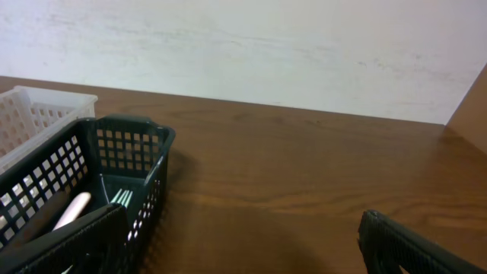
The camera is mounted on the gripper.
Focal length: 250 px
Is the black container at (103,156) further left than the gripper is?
yep
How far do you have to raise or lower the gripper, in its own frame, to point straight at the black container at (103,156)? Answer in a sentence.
Move the gripper 9.0 cm down.
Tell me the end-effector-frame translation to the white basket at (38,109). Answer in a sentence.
Move the gripper 30.0 cm left, 4.3 cm down and 26.9 cm forward.
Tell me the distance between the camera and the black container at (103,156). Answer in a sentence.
The depth is 32.8 cm.
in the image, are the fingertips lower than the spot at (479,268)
Nope.
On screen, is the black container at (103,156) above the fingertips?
Yep.
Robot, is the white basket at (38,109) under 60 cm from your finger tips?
yep
